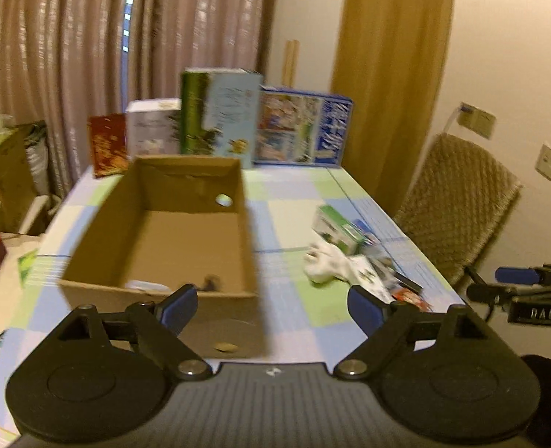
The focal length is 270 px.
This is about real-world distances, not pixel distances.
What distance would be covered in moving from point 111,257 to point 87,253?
0.081 m

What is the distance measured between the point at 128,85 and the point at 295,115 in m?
1.091

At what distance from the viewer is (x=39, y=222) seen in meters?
1.010

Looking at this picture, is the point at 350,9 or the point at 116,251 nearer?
the point at 116,251

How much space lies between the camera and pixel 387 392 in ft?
0.160

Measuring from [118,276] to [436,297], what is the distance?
0.559 metres

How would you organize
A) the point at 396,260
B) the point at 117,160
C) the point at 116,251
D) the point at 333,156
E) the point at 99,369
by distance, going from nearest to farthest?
the point at 99,369 → the point at 116,251 → the point at 396,260 → the point at 117,160 → the point at 333,156

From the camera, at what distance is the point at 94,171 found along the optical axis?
60.6cm

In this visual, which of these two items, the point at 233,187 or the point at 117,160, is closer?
the point at 233,187

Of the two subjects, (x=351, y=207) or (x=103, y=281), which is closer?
(x=103, y=281)

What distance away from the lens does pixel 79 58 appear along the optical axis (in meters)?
1.019

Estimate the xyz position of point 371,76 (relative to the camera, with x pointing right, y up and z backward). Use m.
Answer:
(0.329, 0.502, -0.796)

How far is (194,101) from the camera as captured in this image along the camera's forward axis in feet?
1.963

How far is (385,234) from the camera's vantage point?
0.587 m

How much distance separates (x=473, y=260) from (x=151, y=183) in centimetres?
98.5

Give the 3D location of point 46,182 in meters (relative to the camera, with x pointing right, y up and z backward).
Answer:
(-1.365, 0.243, -1.195)

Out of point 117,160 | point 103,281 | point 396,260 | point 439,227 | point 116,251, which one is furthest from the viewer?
point 439,227

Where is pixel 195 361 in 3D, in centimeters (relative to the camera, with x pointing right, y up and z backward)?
(-2.0, -3.5, -6.2)

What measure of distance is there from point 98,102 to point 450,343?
5.751 ft

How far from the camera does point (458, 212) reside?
82.2cm

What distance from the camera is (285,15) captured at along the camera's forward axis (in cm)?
106.1

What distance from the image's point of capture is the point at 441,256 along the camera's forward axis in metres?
0.888

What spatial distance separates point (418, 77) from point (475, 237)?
628 millimetres
